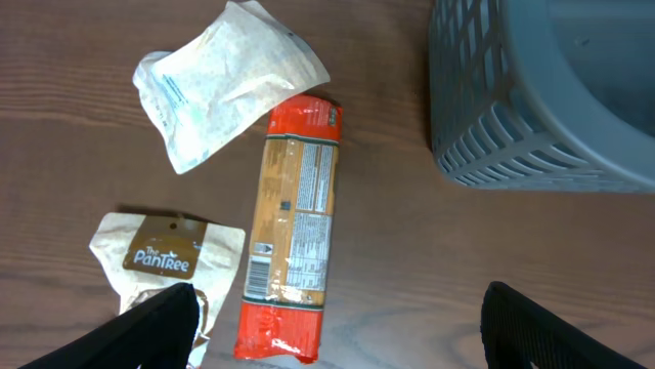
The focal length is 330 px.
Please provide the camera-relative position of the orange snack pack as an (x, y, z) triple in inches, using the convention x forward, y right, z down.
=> (13.5, -2.0, 5.5)
